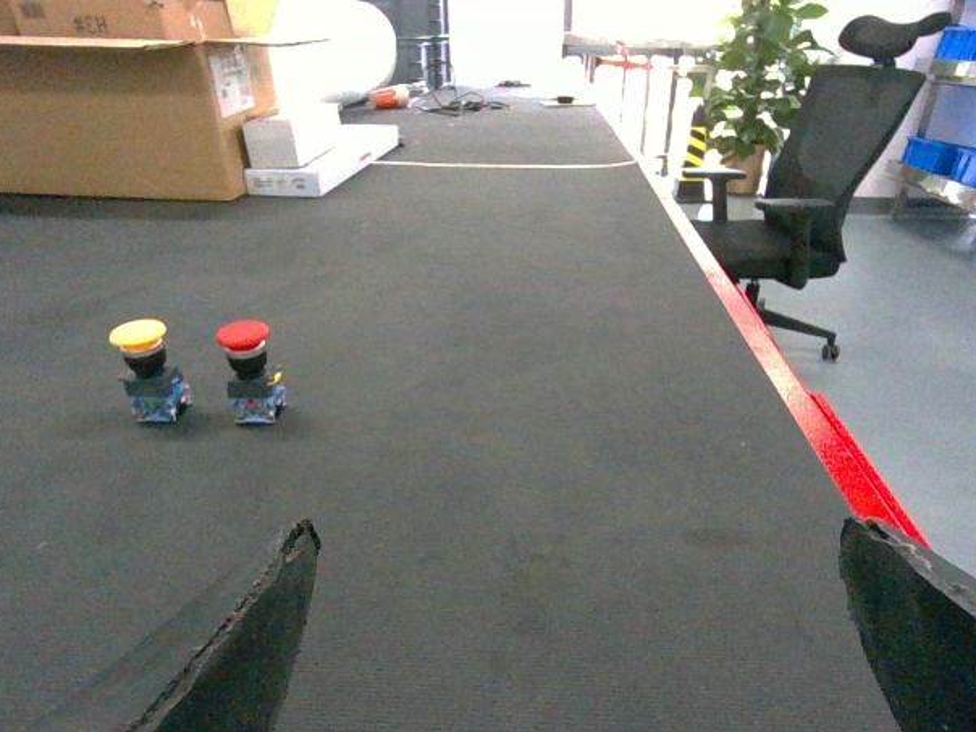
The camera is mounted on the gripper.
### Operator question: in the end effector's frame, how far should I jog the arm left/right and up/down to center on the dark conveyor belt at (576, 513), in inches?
Right by 1.1 inches, then down by 8.4 inches.

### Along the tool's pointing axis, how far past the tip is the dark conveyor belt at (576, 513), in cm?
26.4 centimeters.

